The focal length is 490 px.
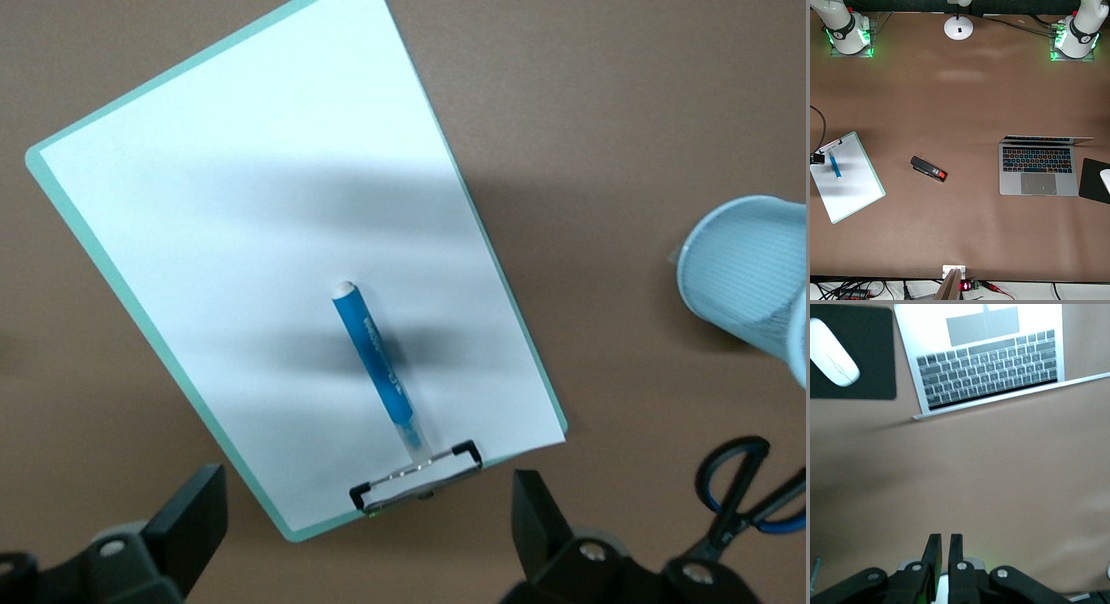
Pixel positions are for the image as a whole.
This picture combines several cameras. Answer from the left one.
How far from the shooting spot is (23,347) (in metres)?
0.315

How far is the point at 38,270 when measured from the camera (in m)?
0.299

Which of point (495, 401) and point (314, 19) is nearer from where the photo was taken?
point (314, 19)

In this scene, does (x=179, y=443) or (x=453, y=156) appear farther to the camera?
(x=179, y=443)

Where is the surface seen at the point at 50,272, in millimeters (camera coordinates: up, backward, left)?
(20, -300, 220)

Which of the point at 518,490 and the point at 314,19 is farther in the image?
the point at 314,19

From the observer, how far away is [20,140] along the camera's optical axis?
276mm

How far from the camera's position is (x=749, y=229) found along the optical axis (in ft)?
0.832

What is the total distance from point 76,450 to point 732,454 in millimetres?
457

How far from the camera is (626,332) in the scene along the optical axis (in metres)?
0.314

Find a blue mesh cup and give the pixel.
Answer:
[743,291]

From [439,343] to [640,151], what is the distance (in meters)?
0.164

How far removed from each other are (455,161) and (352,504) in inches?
9.68

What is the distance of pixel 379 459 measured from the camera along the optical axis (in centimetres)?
33.9

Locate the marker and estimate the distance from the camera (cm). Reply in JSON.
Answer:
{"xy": [374, 366], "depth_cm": 30.4}

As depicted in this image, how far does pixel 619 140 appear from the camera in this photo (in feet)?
0.913

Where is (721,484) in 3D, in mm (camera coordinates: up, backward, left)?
(-130, -348, -227)

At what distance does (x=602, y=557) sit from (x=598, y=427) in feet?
0.830

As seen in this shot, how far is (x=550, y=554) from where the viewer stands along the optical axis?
112 millimetres
